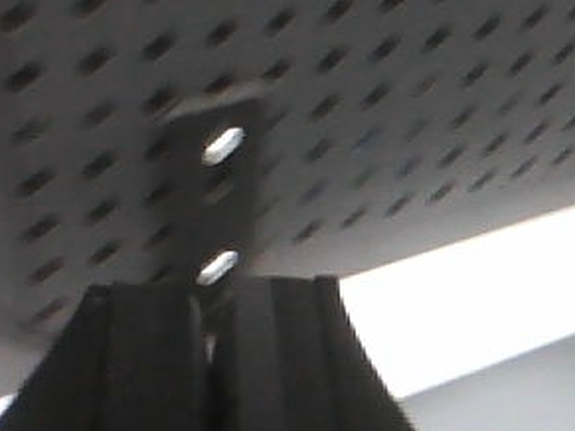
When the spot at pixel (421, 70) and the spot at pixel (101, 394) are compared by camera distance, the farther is the spot at pixel (421, 70).
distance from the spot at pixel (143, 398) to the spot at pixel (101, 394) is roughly 0.4 centimeters
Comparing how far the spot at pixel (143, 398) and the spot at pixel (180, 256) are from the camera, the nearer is the spot at pixel (143, 398).
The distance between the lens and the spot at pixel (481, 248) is 34.1 centimeters.
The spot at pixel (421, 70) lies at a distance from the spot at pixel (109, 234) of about 9.5 centimeters.
